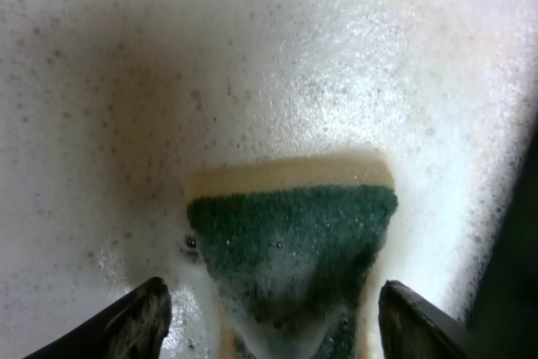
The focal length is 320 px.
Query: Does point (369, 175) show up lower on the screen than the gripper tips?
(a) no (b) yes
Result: a
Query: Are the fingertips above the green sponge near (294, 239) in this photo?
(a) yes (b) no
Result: b
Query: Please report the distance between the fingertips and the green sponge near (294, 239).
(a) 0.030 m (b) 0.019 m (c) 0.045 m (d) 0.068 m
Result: b
